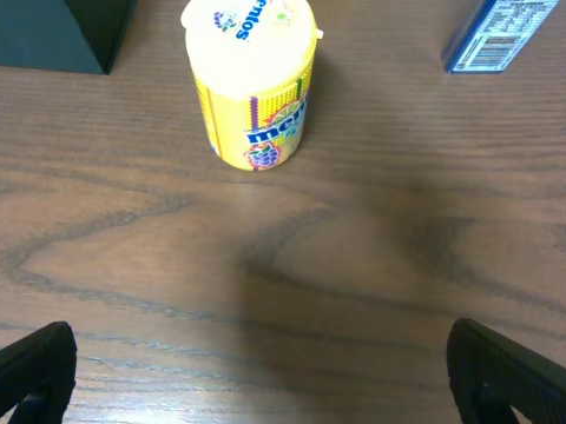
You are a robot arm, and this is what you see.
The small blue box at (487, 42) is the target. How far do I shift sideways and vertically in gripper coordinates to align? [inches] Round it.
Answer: The alignment correction needed for the small blue box at (487, 42) in the gripper's frame is 5 inches to the right and 3 inches up.
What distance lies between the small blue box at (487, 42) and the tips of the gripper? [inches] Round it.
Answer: The straight-line distance between the gripper tips and the small blue box at (487, 42) is 9 inches.
